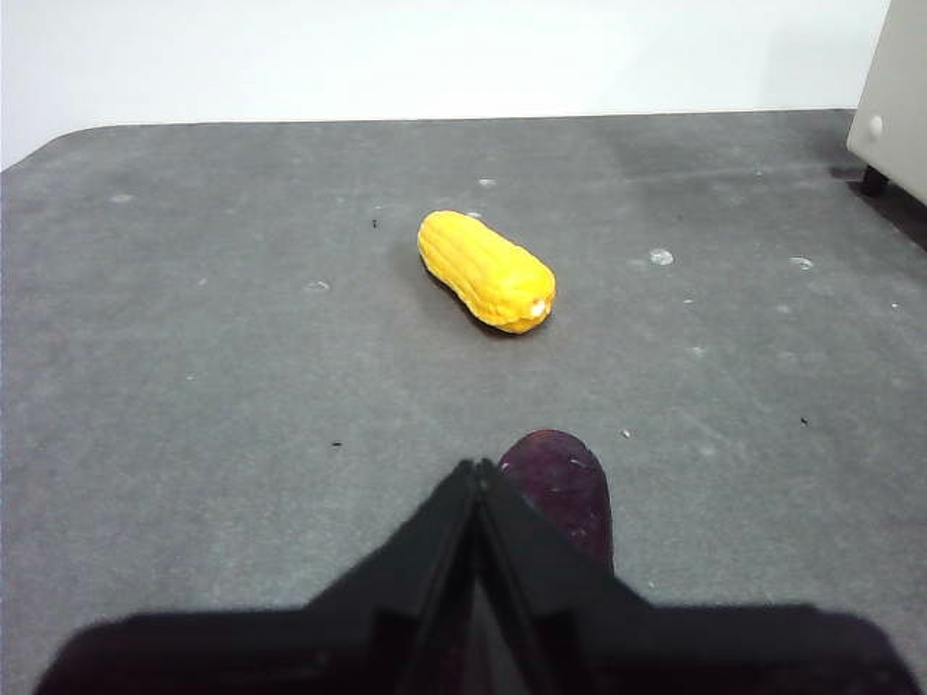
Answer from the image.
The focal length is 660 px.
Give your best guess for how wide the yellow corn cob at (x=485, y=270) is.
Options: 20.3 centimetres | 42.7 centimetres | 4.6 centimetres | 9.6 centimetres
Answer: 4.6 centimetres
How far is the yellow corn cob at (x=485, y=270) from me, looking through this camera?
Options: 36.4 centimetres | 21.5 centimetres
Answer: 36.4 centimetres
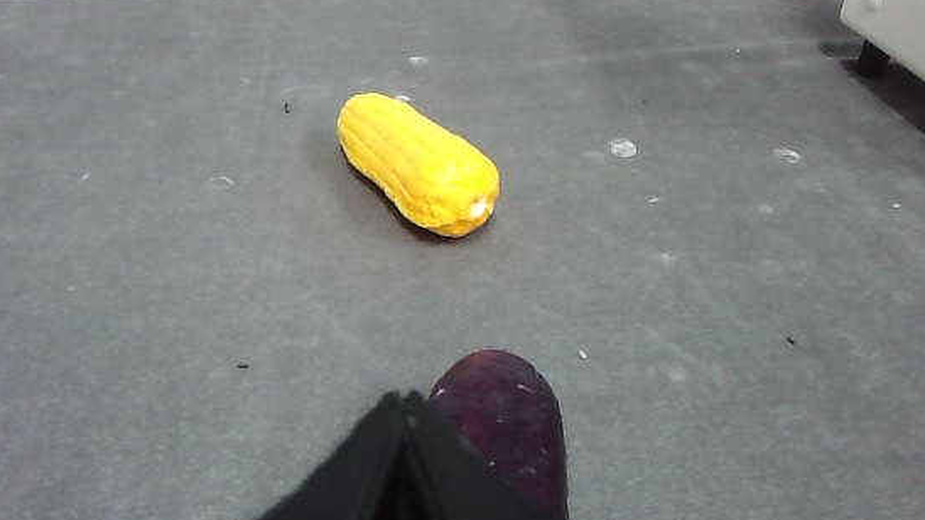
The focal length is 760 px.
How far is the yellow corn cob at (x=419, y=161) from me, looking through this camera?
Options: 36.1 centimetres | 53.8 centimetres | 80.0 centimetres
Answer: 36.1 centimetres
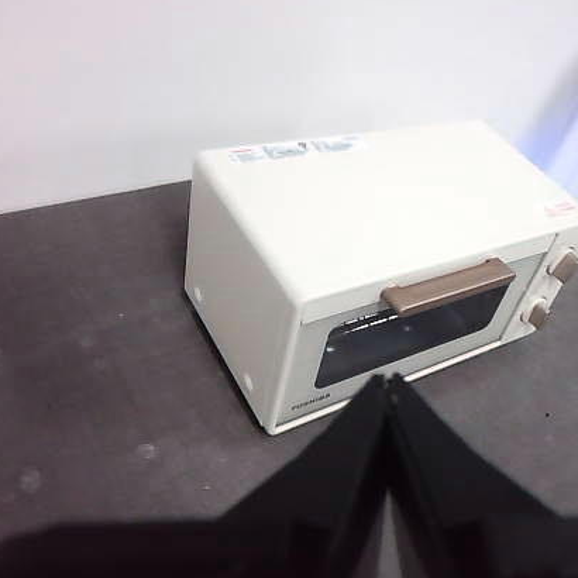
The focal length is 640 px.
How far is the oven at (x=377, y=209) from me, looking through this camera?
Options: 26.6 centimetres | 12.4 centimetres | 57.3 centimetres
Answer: 57.3 centimetres
